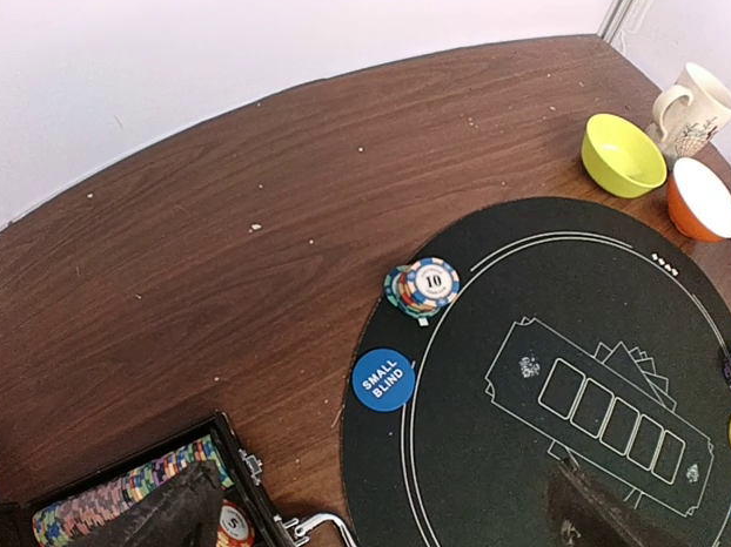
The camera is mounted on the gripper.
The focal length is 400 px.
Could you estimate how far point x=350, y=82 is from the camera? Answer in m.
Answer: 0.456 m
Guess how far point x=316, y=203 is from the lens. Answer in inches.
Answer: 14.6 in
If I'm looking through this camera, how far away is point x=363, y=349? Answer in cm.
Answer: 30.7 cm
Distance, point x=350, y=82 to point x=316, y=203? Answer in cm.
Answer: 19.5 cm
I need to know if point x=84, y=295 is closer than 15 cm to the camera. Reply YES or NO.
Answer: NO
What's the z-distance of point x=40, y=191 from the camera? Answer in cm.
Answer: 36.0 cm
